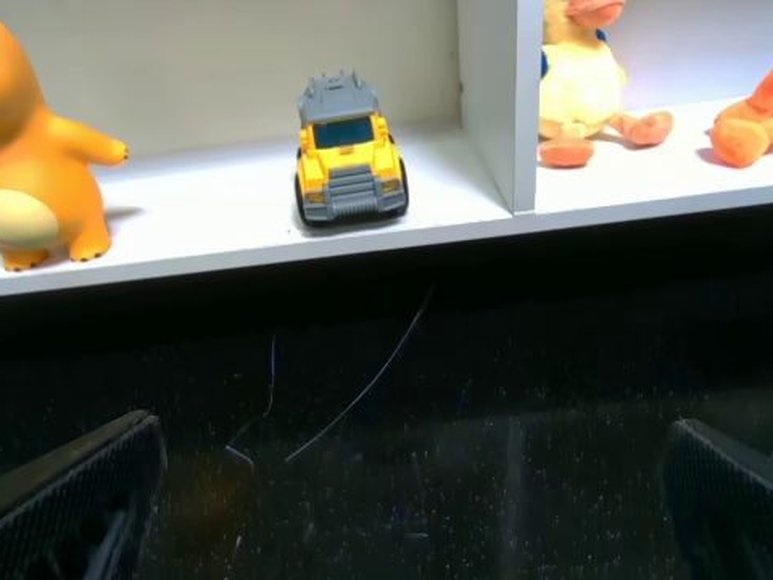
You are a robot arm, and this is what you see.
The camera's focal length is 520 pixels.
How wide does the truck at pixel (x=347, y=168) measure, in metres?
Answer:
0.054 m.
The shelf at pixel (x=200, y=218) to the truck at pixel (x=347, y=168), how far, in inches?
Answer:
4.5 in.
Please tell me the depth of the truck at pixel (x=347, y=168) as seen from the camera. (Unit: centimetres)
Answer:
27.9 cm.
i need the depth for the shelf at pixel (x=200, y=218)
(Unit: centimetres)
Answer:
33.5 cm.
